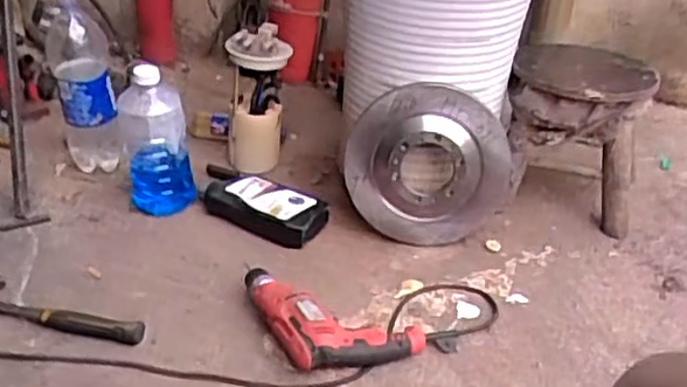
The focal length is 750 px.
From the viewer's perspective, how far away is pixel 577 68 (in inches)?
54.75

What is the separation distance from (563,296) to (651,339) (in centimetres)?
15.8

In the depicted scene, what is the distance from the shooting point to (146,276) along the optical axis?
48.94 inches

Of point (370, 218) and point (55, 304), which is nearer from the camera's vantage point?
point (55, 304)

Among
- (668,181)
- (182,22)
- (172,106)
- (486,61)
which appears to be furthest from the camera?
(182,22)

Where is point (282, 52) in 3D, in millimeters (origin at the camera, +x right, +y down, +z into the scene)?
(-117, -270, 1456)

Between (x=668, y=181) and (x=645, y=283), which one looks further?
(x=668, y=181)

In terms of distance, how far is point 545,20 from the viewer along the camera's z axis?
192.6cm

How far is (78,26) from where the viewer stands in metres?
1.33

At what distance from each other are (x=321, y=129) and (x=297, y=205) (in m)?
0.43

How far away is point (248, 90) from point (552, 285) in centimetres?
72.2

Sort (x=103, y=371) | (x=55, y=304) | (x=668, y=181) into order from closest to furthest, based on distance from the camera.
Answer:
(x=103, y=371) → (x=55, y=304) → (x=668, y=181)

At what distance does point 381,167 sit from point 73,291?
551 millimetres

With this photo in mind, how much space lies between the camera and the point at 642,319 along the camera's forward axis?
1199 millimetres

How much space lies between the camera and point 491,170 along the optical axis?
4.459 ft

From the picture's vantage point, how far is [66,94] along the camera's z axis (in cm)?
140.1

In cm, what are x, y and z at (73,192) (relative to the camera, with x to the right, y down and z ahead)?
(-51.8, -0.2, 146.7)

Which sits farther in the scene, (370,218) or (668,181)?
(668,181)

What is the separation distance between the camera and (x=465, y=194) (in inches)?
52.93

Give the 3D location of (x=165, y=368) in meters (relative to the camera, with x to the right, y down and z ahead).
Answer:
(-0.252, 0.248, 1.070)

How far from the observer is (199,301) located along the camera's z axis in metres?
1.19

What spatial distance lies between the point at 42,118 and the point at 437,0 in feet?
3.08

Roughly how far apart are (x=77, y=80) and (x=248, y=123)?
32.3 centimetres
